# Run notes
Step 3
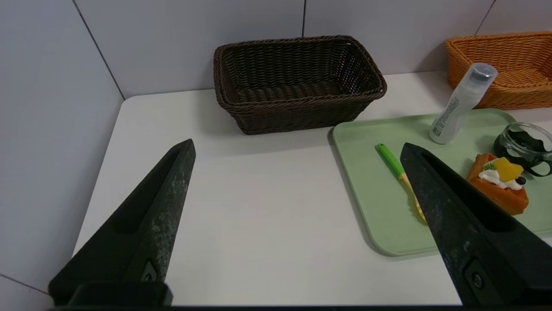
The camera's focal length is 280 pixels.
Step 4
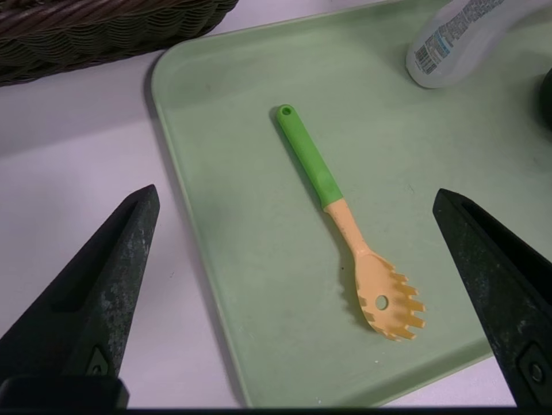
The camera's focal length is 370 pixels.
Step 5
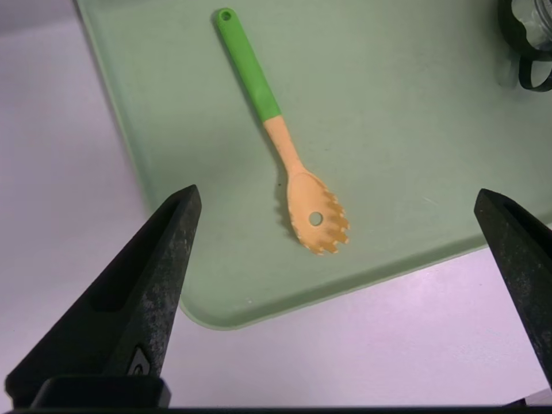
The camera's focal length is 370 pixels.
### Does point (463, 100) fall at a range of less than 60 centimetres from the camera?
yes

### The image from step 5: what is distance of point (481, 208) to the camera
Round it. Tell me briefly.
The camera sees point (481, 208) at a depth of 12 centimetres.

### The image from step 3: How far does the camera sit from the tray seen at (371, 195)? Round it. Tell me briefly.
The distance between the lens and the tray seen at (371, 195) is 45 centimetres.

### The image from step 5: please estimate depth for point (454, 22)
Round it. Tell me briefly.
The z-distance from the camera to point (454, 22) is 26 centimetres.

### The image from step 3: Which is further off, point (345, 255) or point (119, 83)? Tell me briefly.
Between point (119, 83) and point (345, 255), the one that lies farther from the camera is point (119, 83).

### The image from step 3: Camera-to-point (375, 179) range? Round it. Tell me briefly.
From where the picture was taken, point (375, 179) is about 47 centimetres away.

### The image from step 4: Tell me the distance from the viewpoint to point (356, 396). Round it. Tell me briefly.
The estimated depth of point (356, 396) from the camera is 24 centimetres.

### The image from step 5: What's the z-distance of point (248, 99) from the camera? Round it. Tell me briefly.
Point (248, 99) lies at roughly 26 centimetres from the camera.

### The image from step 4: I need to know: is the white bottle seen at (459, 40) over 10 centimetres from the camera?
yes

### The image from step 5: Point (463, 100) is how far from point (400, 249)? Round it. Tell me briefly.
Taking depth into account, point (400, 249) and point (463, 100) are 12 centimetres apart.

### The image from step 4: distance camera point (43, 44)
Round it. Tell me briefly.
Measured from the camera, point (43, 44) is 19 centimetres away.

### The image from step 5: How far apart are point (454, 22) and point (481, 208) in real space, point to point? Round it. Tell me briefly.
As the crow flies, point (454, 22) to point (481, 208) is 21 centimetres.

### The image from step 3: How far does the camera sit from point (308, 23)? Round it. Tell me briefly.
Measured from the camera, point (308, 23) is 55 centimetres away.

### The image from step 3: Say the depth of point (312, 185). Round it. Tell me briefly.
Measured from the camera, point (312, 185) is 46 centimetres away.

